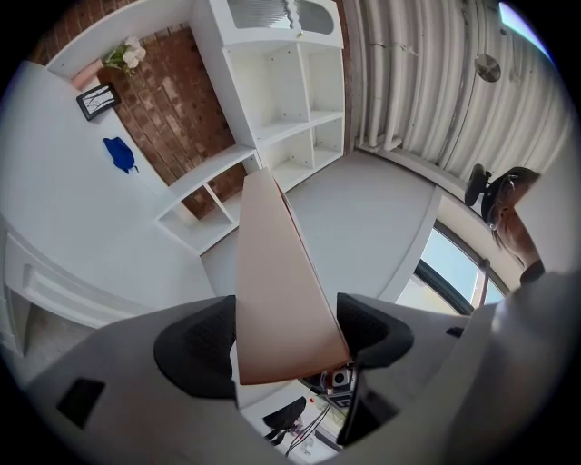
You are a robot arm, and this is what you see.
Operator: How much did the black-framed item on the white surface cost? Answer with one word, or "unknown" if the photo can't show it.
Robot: Unknown
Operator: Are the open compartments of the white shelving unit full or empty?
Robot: The open compartments look empty.
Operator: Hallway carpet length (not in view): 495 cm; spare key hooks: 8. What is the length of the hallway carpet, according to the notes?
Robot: It is 495 cm.
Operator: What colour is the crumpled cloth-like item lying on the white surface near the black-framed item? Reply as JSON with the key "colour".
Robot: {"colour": "blue"}
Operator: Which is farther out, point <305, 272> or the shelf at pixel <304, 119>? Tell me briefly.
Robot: The shelf at pixel <304, 119> lies farther out.
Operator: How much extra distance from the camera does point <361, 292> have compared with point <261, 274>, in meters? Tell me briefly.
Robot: Just about 0.577m.
